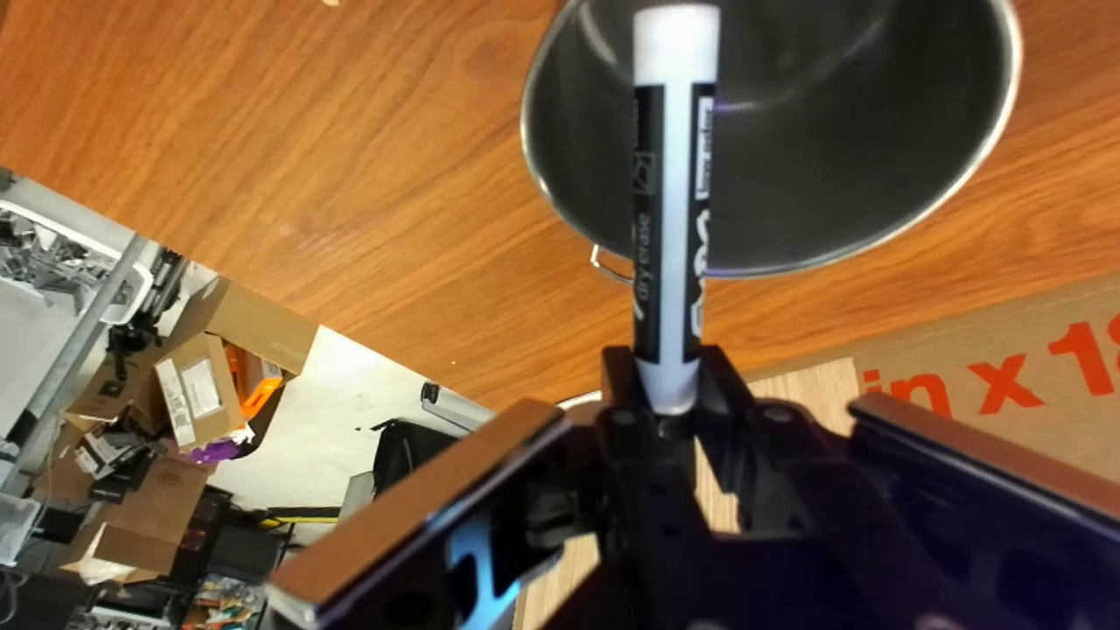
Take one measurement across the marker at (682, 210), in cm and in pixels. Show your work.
Actual size ≈ 1.6 cm
Edges: (635, 210), (709, 210)
Size in pixels = 709 - 635 = 74 px
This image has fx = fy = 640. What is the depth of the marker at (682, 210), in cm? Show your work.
Depth = focal length × actual size / size in pixels = 640 × 1.6 / 74 = 13.8 cm
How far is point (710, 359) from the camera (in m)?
0.16
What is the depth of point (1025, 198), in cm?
22.6
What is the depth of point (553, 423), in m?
0.12
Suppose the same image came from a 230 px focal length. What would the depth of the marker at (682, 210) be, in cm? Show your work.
Depth = focal length × actual size / size in pixels = 230 × 1.6 / 74 = 5.0 cm
